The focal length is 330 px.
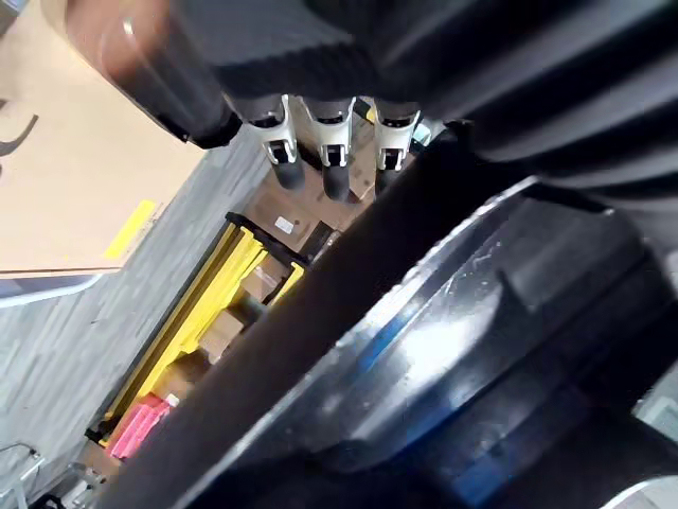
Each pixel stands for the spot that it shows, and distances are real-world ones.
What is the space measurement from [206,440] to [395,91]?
0.090 meters

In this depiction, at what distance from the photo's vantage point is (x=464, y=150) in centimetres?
9.0

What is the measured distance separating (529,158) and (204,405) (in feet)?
0.325

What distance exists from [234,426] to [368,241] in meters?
0.058

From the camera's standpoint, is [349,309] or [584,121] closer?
[584,121]

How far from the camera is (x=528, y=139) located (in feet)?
0.205

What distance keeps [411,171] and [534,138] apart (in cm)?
4.0

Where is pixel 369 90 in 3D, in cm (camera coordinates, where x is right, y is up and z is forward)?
(0.4, 3.4, 6.2)

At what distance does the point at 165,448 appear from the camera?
90 mm

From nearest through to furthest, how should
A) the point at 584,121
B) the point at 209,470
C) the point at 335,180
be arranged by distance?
the point at 584,121 < the point at 209,470 < the point at 335,180

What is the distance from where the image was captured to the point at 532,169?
0.071 meters

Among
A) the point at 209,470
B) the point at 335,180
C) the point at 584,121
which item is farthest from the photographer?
the point at 335,180

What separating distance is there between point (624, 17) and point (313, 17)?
0.138 ft

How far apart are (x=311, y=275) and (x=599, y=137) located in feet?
0.234

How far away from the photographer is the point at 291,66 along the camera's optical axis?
0.061 metres

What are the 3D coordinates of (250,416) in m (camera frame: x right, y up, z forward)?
(-0.024, -0.034, 0.080)

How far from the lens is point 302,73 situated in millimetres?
62

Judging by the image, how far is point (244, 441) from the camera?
0.260 ft

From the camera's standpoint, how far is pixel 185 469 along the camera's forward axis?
8.2cm

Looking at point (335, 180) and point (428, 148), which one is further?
point (335, 180)

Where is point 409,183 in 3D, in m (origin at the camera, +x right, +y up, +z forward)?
(0.018, 0.026, 0.095)

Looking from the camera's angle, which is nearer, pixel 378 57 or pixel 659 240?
pixel 378 57

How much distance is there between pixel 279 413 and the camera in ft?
0.261
